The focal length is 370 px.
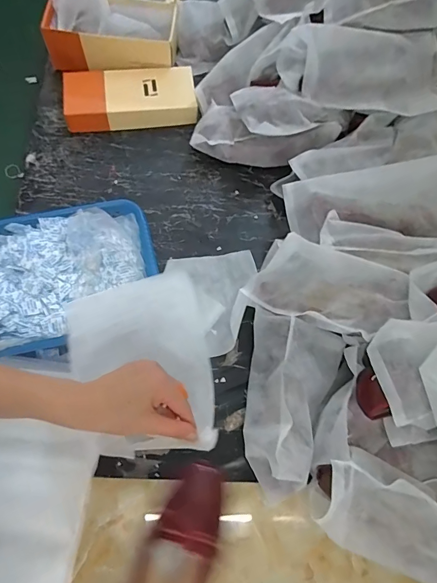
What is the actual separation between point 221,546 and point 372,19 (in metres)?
0.952

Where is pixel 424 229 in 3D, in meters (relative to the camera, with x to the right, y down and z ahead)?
(0.341, -0.100, 0.642)

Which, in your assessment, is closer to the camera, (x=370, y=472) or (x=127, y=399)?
(x=127, y=399)

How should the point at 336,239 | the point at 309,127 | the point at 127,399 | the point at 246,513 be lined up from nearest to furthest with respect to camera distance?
the point at 127,399, the point at 246,513, the point at 336,239, the point at 309,127

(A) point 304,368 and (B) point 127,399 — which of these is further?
(A) point 304,368

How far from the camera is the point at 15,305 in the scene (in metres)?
0.563

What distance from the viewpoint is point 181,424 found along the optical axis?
366 mm

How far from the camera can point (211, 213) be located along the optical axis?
764 millimetres

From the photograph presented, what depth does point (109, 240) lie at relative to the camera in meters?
0.611

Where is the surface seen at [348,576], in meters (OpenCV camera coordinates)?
(0.184, 0.404, 0.502)

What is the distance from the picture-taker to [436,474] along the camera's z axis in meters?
0.526

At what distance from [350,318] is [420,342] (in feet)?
0.403

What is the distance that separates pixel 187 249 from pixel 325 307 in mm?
284

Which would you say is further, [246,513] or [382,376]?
[246,513]

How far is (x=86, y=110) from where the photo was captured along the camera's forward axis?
790 millimetres

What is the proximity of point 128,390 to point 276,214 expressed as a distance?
536mm

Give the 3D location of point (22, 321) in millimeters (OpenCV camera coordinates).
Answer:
(-304, 47, 557)

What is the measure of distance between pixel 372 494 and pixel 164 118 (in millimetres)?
793

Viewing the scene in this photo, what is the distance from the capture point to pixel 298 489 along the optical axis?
521mm

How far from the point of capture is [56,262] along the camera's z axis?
0.602 metres

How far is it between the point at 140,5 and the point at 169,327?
30.87 inches

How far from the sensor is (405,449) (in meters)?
0.538

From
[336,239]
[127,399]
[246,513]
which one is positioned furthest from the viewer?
[336,239]
